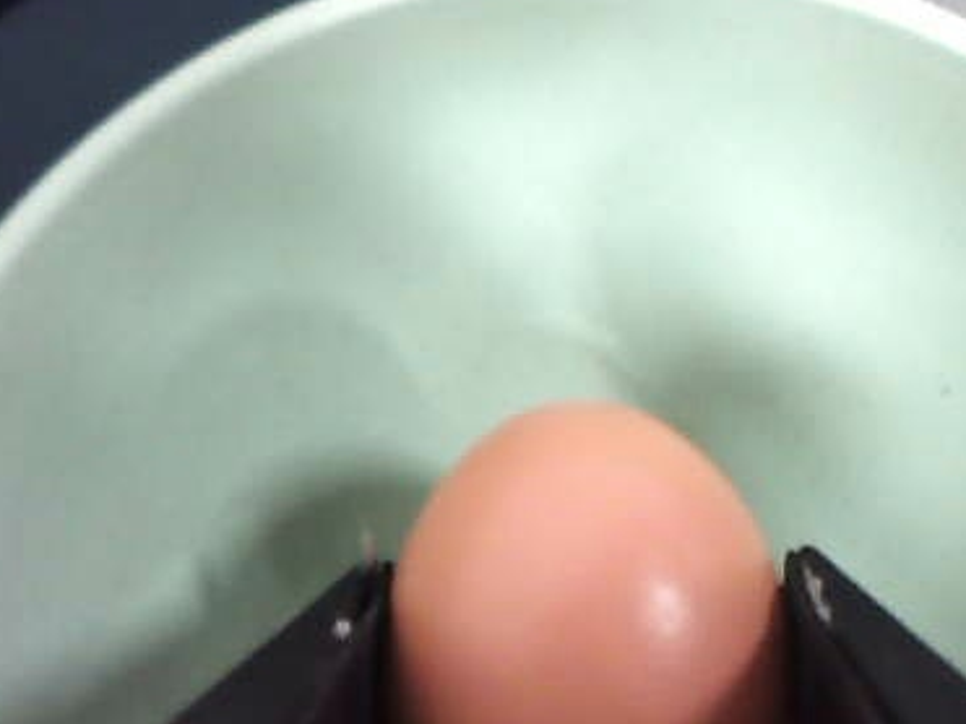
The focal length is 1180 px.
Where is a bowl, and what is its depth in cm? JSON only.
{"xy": [748, 194], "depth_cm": 13.4}
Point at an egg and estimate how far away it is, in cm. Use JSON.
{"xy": [584, 673], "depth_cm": 10.0}
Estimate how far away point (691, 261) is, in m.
0.143
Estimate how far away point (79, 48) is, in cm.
17.1
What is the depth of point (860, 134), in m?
0.123
